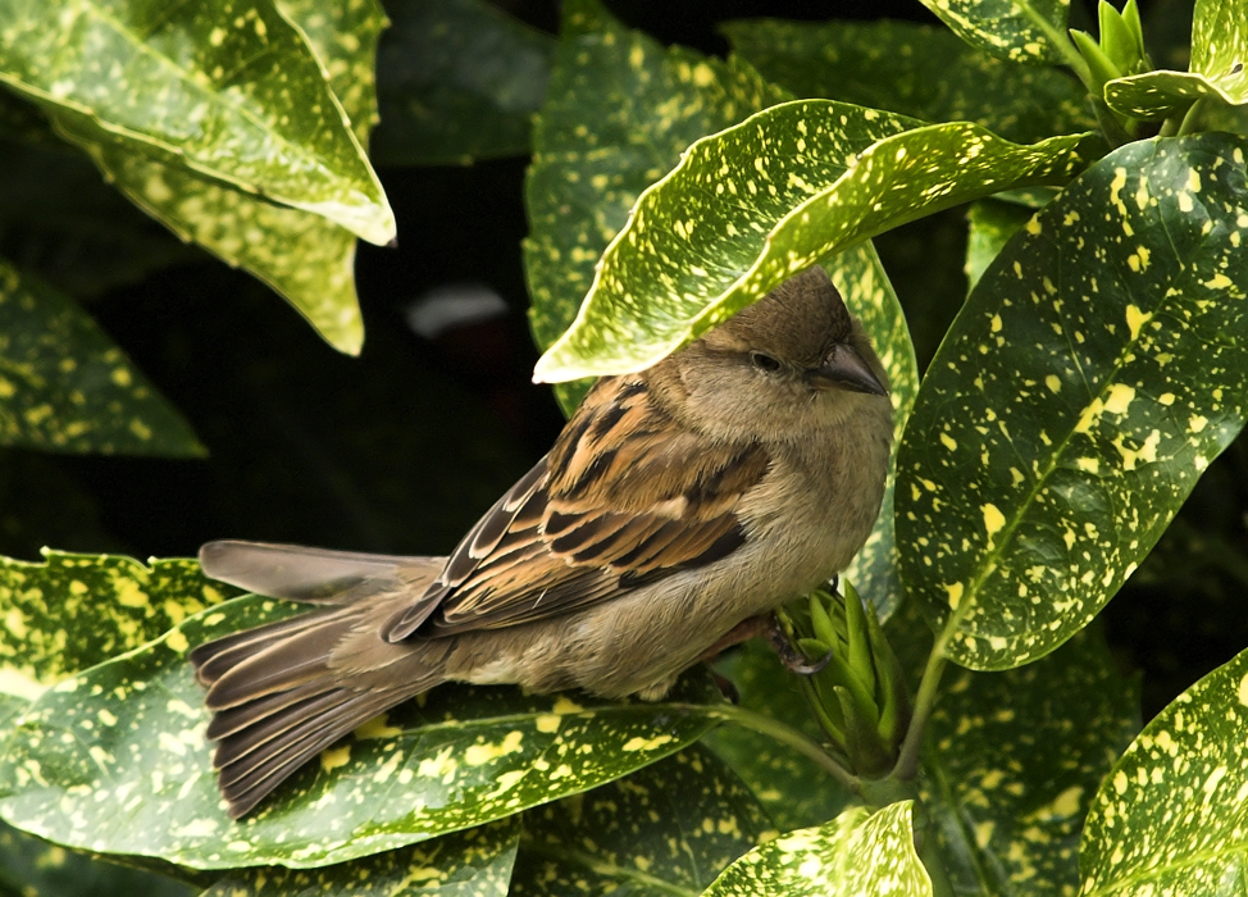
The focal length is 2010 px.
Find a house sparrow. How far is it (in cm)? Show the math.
Pixel: (581, 545)
Endpoints: (212, 729), (883, 396)
Span in the image = √((883 - 212)² + (729 - 396)²) = 749 px
Real span ≈ 15.4 cm
Distance = focal length · real span / span in the image = 2010 · 15.4 / 749 = 41.3 cm
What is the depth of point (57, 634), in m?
0.39
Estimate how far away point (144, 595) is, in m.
0.39
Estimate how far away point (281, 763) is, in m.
0.36
